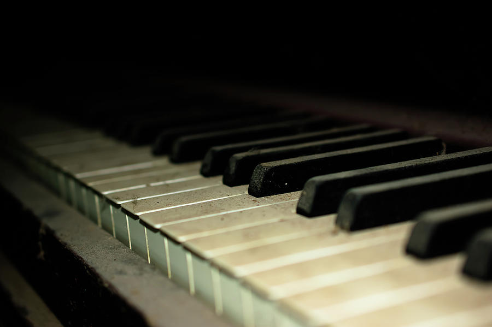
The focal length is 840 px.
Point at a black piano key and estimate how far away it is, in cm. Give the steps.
Location: (335, 162)
Opposite edges: (250, 182), (441, 141)
Size in pixels = sqrt((441 - 250)^2 + (182 - 141)^2) = 195 px
Actual size ≈ 7.2 cm
Distance from the camera = focal length * actual size / size in pixels = 840 * 7.2 / 195 = 31.0 cm
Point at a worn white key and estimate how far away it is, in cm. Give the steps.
Location: (307, 248)
Opposite edges: (217, 264), (412, 225)
Size in pixels = sqrt((412 - 217)^2 + (264 - 225)^2) = 199 px
Actual size ≈ 5.7 cm
Distance from the camera = focal length * actual size / size in pixels = 840 * 5.7 / 199 = 24.1 cm
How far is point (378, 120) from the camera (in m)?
0.379
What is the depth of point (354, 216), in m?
0.248
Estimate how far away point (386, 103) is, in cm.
37.5
